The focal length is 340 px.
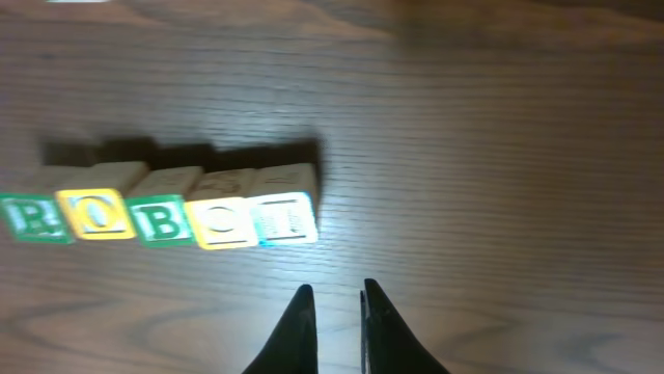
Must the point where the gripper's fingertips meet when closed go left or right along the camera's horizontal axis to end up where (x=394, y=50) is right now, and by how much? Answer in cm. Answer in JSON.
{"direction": "right", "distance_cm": 3.0}

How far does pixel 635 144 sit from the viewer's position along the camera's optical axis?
0.560 feet

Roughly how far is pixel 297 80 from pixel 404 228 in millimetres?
103

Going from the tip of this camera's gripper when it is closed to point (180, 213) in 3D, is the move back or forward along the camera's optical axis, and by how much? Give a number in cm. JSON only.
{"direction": "forward", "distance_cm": 6.5}

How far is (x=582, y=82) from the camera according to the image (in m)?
0.157

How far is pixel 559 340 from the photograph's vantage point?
0.241 metres

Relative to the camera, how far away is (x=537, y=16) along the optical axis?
0.144 m

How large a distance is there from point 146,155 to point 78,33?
63 millimetres

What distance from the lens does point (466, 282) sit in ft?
0.715

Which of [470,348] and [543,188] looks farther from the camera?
[470,348]

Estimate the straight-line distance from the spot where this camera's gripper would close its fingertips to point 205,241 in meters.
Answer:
0.096

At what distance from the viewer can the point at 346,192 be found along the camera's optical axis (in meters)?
0.189

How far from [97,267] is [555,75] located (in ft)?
0.950

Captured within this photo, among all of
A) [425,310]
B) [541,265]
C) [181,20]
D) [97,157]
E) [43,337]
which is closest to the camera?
[181,20]

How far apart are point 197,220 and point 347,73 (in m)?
0.100

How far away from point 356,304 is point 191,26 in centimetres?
19.1

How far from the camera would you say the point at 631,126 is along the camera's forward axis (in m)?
0.166

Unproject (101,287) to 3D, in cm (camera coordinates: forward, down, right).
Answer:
(23.2, 7.1, -15.9)

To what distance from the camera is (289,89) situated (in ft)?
0.533

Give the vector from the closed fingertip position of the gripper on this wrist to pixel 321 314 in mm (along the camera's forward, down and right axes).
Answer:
(141, 55, -5)

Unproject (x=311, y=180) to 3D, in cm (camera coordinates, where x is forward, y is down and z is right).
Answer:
(17.3, -0.3, -0.9)

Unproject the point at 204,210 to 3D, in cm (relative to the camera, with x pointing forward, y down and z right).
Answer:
(15.9, 1.2, -5.9)

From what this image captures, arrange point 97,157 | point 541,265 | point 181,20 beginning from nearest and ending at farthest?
1. point 181,20
2. point 97,157
3. point 541,265

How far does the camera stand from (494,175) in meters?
0.181

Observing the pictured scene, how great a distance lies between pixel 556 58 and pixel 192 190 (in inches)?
7.20

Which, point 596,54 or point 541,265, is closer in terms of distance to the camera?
point 596,54

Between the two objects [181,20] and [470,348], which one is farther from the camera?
[470,348]
